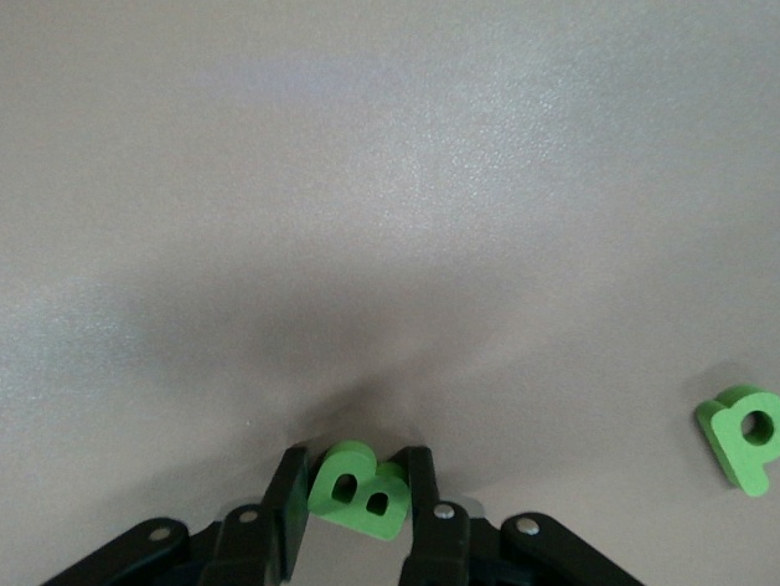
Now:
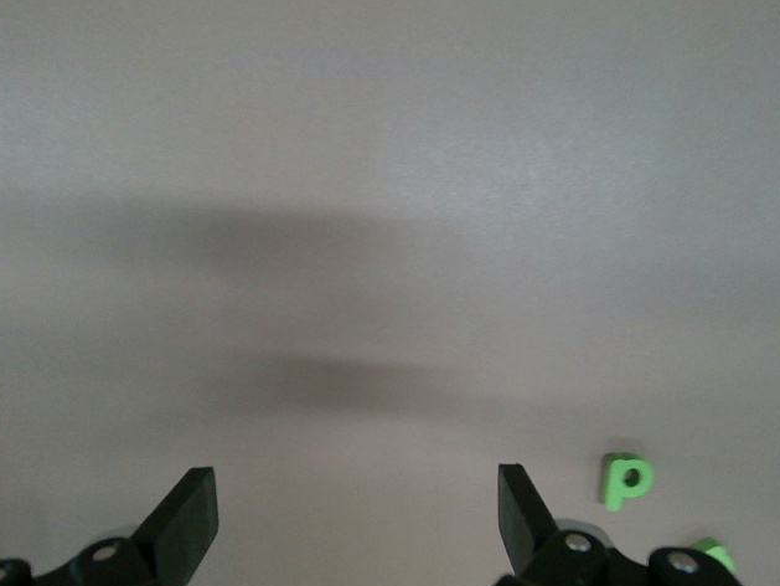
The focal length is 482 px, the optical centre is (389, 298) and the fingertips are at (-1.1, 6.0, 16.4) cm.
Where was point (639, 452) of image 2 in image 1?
[744, 380]
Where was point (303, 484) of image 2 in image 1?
out of view
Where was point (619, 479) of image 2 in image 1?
[738, 440]
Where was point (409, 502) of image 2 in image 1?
out of view
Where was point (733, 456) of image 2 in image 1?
out of view
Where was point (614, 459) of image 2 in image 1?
[712, 414]
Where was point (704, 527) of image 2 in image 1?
out of view
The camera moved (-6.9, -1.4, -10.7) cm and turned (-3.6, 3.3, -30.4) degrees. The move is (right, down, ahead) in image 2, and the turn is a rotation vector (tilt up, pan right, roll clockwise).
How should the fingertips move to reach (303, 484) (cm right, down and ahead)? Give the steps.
In image 1: out of view, so can't triangulate
Estimated depth ≈ 27.6 cm
Right of the camera = (x − centre x) × depth ÷ focal length = (303 − 389) × 27.6 ÷ 482 = -4.9 cm
Down from the camera = (y − centre y) × depth ÷ focal length = (484 − 298) × 27.6 ÷ 482 = 10.7 cm
From the fingertips = (right, down, depth) − fingertips = (-4.9, 10.7, 27.6) − (-1.1, 6.0, 16.4) = (-3.8, 4.7, 11.2) cm
Between the fingers? no
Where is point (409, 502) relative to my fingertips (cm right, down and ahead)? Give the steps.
In image 1: out of view, so can't triangulate
Estimated depth ≈ 27.8 cm
Right of the camera = (x − centre x) × depth ÷ focal length = (409 − 389) × 27.8 ÷ 482 = 1.2 cm
Down from the camera = (y − centre y) × depth ÷ focal length = (502 − 298) × 27.8 ÷ 482 = 11.8 cm
From the fingertips = (right, down, depth) − fingertips = (1.2, 11.8, 27.8) − (-1.1, 6.0, 16.4) = (2.3, 5.8, 11.4) cm
Between the fingers? no
